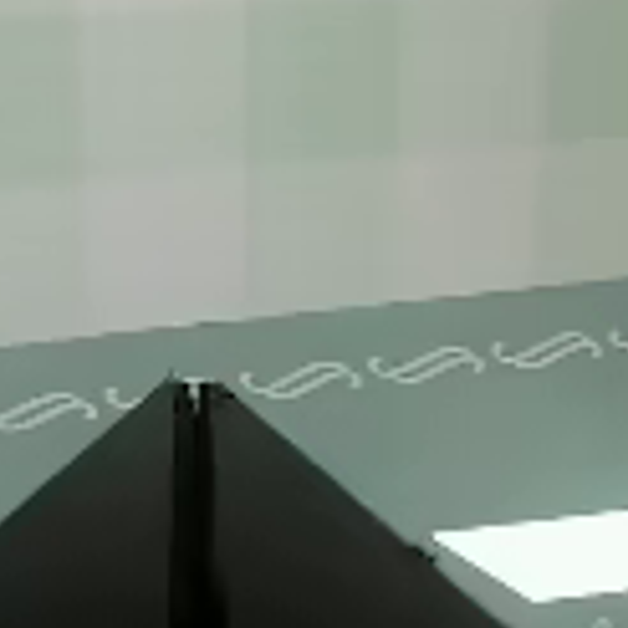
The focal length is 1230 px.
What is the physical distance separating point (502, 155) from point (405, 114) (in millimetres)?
30

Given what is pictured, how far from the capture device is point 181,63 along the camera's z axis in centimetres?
28.2

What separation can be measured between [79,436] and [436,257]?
0.102 meters

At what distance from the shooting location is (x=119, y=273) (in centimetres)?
29.5

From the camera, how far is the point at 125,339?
30.2 centimetres

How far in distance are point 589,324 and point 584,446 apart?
37 mm

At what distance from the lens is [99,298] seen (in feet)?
0.970

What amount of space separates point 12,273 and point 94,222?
0.023m

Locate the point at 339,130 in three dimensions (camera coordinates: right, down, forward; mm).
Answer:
(6, -45, 300)

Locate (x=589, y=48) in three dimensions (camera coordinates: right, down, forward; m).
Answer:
(0.070, -0.068, 0.314)

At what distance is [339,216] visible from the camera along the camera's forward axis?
1.012ft

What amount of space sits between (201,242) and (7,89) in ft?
0.198

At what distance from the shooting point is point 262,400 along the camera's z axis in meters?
0.320

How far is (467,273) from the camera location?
0.326m

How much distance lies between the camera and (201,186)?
0.294 metres

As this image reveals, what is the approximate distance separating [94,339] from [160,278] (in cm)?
2.2

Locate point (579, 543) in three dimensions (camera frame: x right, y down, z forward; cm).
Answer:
(7.7, 6.7, 36.9)

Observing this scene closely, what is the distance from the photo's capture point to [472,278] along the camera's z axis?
12.87 inches
